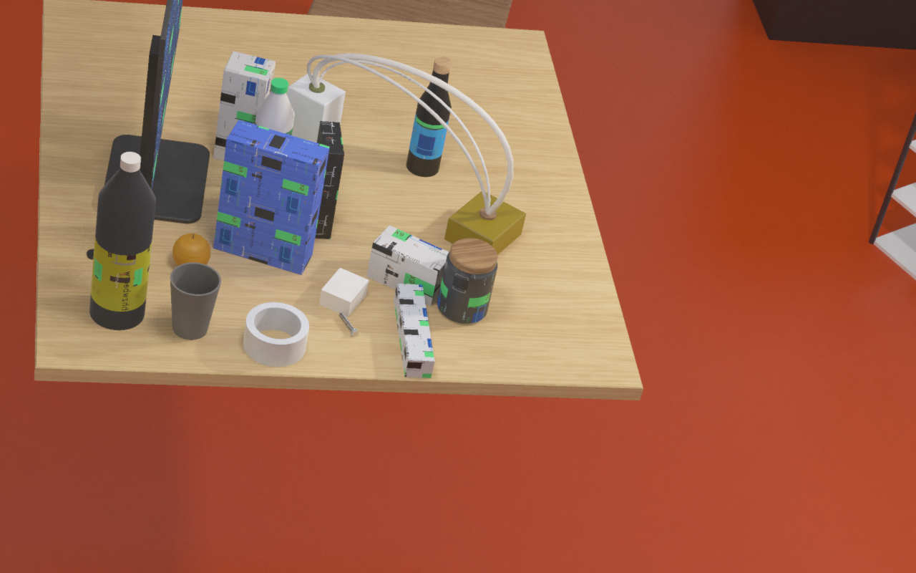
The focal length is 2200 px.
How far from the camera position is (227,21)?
4.220 meters

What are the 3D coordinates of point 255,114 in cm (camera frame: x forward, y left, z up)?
(381.0, 34.9, 29.6)

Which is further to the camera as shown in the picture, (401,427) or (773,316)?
(773,316)

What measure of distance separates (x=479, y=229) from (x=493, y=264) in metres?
0.192

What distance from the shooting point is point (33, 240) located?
494.8 cm

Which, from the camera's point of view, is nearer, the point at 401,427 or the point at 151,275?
the point at 151,275

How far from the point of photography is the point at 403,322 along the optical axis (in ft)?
11.721

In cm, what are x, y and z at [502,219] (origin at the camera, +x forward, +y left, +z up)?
(380.5, -7.6, 11.5)

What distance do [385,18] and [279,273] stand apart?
148.5 centimetres

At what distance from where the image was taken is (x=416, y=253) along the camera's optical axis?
3.653 m

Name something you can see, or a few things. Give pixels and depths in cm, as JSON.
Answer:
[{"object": "block", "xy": [343, 292], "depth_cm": 361.4}, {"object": "jar", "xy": [467, 281], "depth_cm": 358.9}]

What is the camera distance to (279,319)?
3.550 meters

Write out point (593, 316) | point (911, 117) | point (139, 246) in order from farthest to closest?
point (911, 117)
point (593, 316)
point (139, 246)

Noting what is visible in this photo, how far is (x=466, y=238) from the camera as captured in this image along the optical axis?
3.629 meters

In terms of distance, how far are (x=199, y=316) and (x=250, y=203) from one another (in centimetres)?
24.1

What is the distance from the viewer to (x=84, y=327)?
3.494m

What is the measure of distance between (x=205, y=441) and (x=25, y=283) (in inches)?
23.80

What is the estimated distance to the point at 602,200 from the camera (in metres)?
5.416
